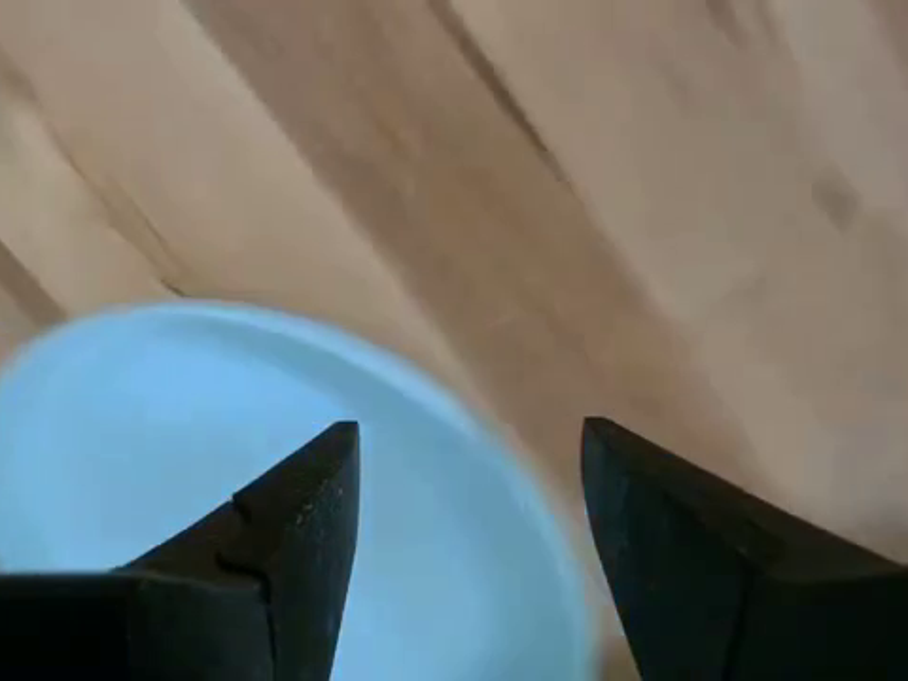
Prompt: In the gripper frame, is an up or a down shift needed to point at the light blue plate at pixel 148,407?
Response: down

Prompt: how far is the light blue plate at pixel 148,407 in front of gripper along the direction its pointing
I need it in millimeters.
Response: approx. 67 millimeters

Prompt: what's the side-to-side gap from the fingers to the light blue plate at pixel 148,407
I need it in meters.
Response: left: 0.088 meters

